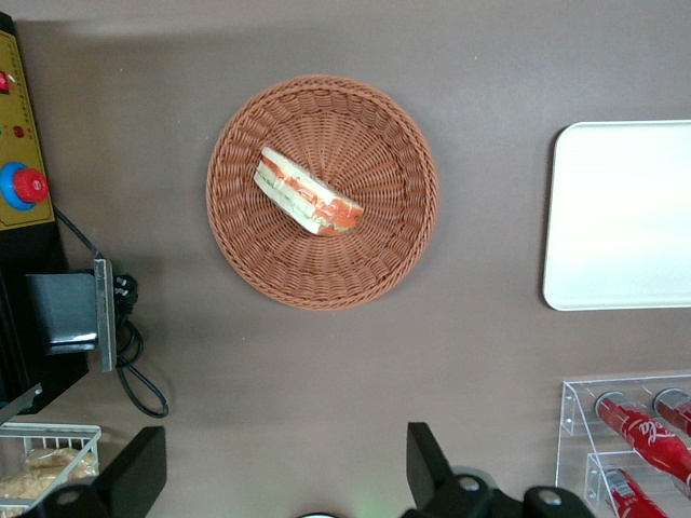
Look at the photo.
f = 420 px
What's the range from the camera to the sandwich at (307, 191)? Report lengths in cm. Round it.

53 centimeters

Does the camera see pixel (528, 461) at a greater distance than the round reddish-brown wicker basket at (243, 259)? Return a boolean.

true

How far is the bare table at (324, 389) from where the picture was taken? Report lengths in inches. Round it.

25 inches

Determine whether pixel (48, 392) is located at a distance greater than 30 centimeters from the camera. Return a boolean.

true

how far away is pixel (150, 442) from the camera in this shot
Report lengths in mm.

129 millimeters

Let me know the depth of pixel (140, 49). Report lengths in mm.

543 millimeters

